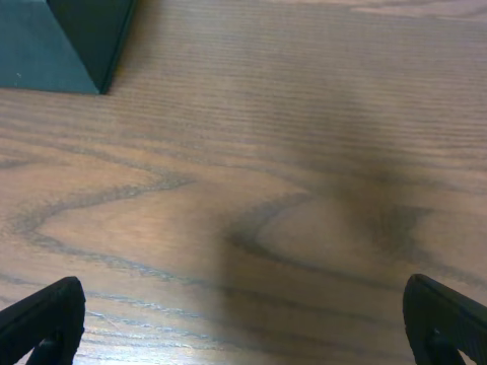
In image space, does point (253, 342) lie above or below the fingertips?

Below

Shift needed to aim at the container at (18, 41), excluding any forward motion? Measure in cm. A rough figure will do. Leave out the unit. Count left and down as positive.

[14, -7]

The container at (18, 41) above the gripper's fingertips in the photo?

Yes

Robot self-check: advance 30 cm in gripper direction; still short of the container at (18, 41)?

No

